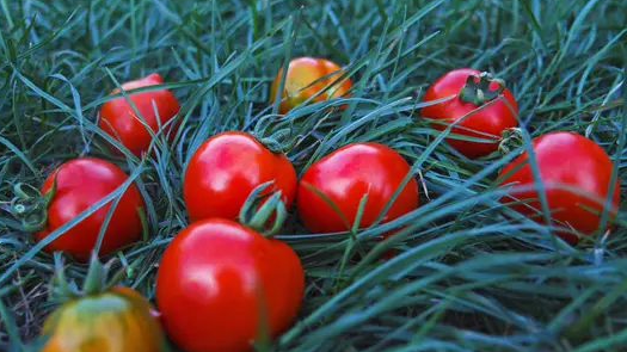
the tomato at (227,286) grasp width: 5.6 cm
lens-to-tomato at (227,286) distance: 32.4 cm
